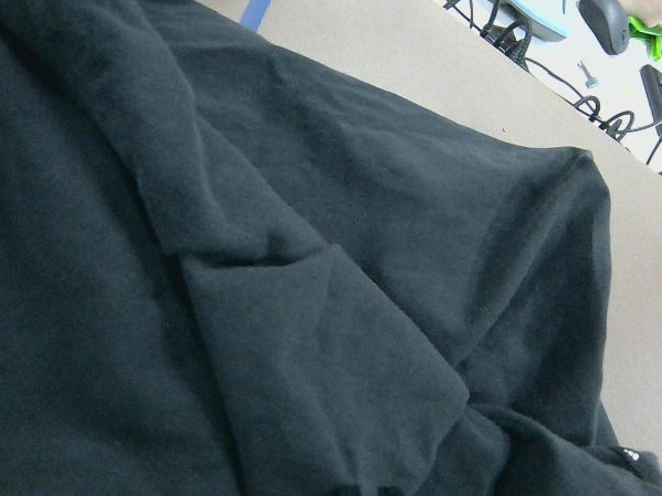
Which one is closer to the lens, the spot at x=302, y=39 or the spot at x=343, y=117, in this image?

spot at x=343, y=117

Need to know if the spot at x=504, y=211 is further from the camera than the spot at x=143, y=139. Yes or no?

yes

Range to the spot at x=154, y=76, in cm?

15.2

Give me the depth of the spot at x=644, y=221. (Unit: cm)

42.5

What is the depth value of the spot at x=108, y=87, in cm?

14.9

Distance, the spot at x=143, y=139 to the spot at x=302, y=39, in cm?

16.4

